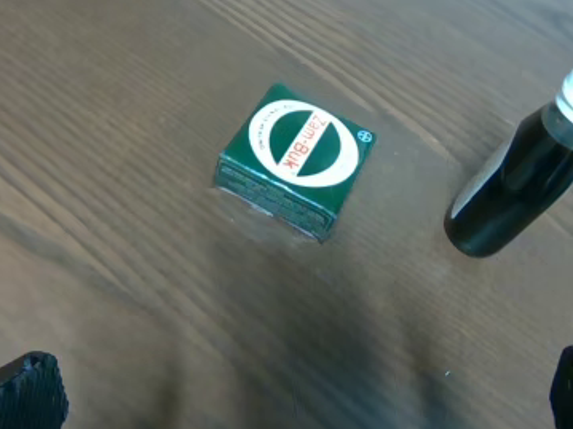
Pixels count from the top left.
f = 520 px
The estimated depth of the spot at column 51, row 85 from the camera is 27.2 cm.
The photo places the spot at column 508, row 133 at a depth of 34.5 cm.
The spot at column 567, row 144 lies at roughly 21.4 cm from the camera.
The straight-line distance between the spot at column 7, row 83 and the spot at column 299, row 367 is 20.4 cm.
